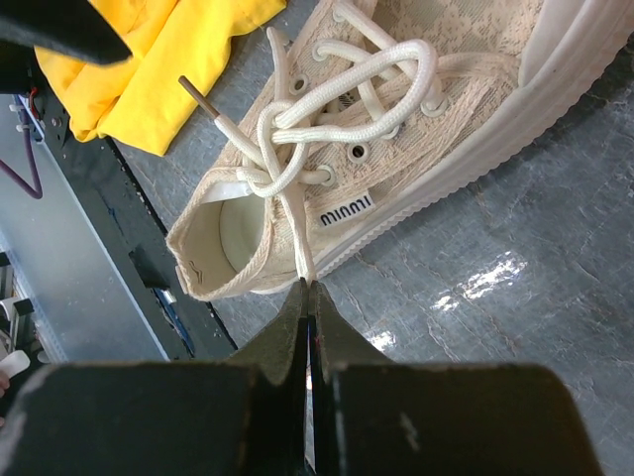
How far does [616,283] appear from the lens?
15.7 cm

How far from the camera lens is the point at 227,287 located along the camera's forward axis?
0.620 feet

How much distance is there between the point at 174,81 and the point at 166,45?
0.02 metres

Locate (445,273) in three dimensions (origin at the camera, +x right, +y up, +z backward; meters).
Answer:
(0.068, -0.018, -0.202)

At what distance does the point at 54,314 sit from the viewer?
645 millimetres

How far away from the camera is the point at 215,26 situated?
234 millimetres

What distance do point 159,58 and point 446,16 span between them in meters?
0.21

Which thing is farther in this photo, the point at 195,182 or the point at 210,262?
the point at 195,182

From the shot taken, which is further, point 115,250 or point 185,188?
point 115,250

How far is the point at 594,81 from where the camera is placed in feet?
0.48

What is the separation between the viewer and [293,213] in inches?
5.90

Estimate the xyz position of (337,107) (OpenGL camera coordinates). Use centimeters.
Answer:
(0.9, 5.0, -14.8)

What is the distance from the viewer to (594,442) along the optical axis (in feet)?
0.58

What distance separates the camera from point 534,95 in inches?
4.91

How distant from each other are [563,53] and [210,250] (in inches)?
7.29

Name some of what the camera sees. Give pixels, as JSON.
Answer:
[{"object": "lace strand", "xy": [297, 232]}]

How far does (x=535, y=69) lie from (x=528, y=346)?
129 mm

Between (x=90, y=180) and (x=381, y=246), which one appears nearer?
(x=381, y=246)
